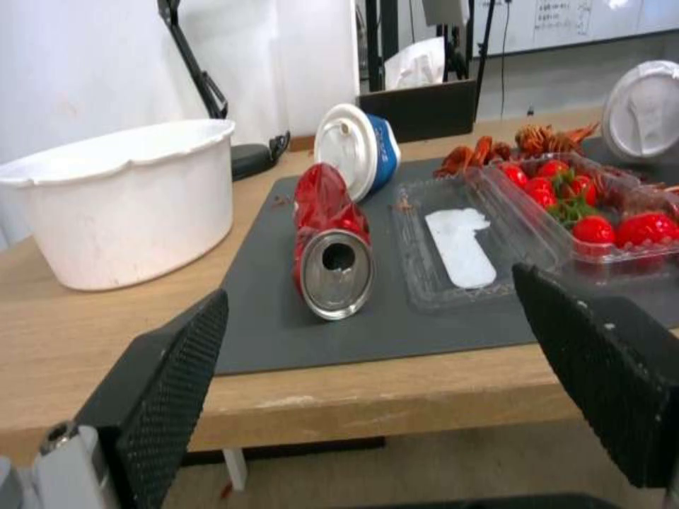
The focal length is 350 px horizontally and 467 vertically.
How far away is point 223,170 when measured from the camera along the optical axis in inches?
14.99

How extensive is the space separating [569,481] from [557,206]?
3.051 ft

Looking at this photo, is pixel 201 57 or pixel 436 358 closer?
pixel 436 358

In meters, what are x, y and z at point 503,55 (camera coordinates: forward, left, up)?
(2.333, -1.137, 1.041)

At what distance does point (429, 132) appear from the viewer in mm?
687

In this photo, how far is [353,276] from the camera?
9.81 inches

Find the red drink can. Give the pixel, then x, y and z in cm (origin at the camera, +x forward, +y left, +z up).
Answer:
[329, 241], at (23.6, 0.6, 0.8)

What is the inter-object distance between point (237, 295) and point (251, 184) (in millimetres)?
310

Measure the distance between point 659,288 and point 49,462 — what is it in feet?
1.041

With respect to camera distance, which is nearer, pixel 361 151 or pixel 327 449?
pixel 361 151

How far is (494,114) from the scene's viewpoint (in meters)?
2.649

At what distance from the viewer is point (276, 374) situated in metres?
0.226

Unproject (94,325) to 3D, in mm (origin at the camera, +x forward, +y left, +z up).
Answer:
(301, 214, -45)

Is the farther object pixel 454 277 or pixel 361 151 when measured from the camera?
pixel 361 151

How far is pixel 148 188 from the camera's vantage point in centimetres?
31.1

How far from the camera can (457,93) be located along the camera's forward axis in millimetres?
663

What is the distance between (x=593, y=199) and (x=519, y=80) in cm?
271.0

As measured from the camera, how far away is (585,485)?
93.7 centimetres
